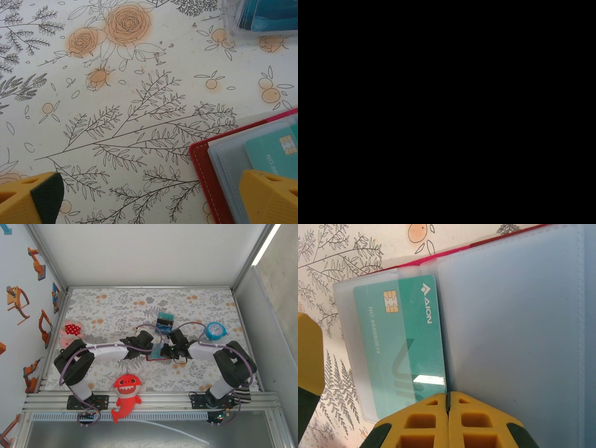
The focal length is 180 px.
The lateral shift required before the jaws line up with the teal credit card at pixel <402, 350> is one inch left.
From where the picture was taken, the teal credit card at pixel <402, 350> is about four inches away.
